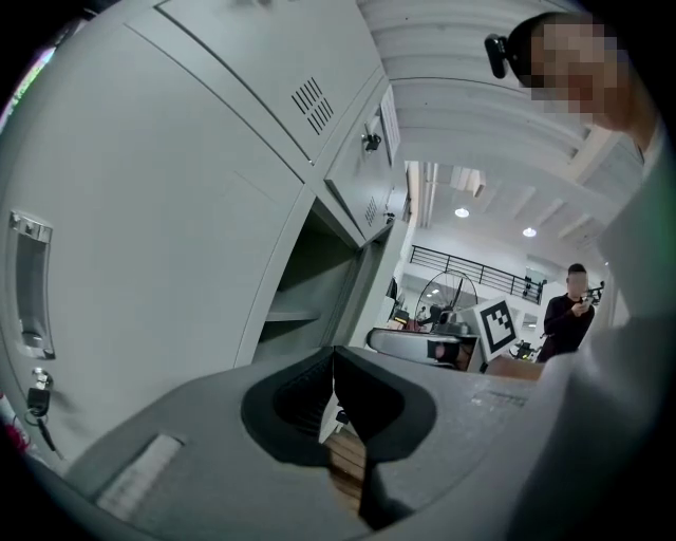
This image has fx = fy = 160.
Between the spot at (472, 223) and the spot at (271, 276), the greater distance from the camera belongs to the spot at (472, 223).
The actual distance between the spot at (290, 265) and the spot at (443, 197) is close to 5651 mm.
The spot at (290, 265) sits 559 mm from the camera.
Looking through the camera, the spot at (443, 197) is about 4290 mm away.
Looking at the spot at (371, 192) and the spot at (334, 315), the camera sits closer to the spot at (371, 192).
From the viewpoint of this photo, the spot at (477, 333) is 139 mm away.
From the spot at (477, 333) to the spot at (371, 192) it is 365 mm.
